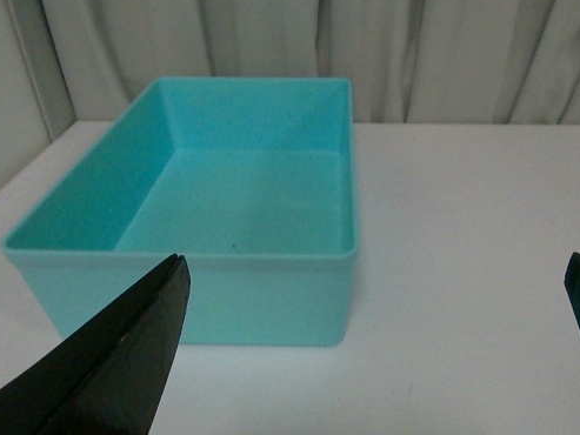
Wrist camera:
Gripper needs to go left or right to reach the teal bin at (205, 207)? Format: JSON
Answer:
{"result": "left"}
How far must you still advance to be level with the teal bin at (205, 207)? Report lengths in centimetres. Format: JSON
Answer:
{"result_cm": 34.9}
